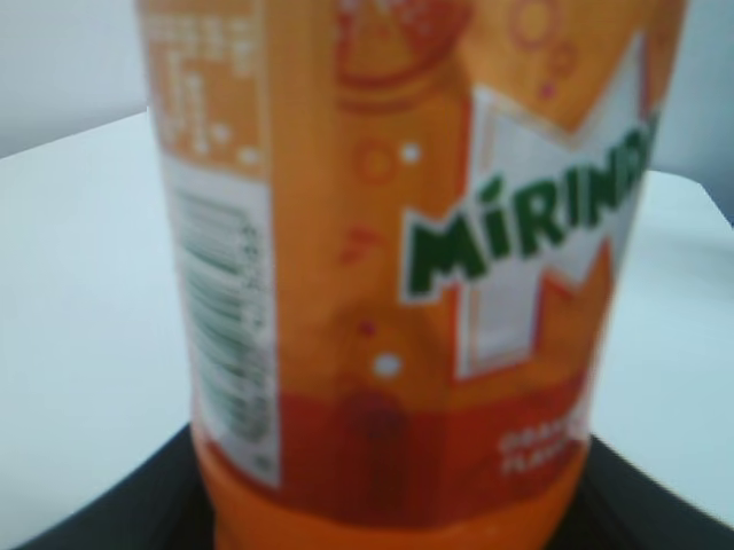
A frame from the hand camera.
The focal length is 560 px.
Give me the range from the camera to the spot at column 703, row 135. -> 506 millimetres
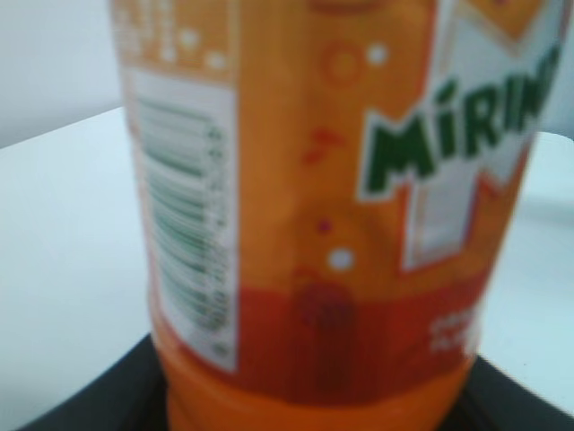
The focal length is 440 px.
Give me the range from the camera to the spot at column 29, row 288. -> 239 millimetres
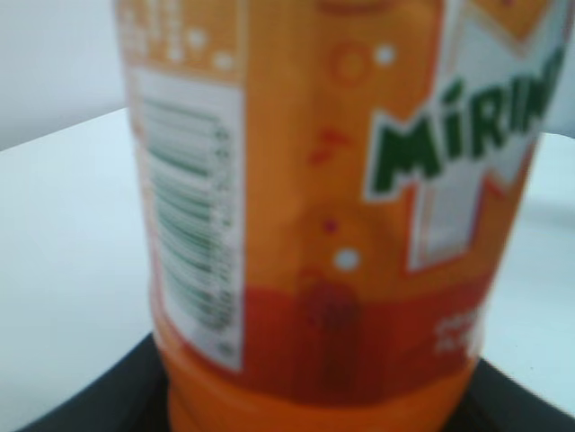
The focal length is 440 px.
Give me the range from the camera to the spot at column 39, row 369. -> 199 millimetres
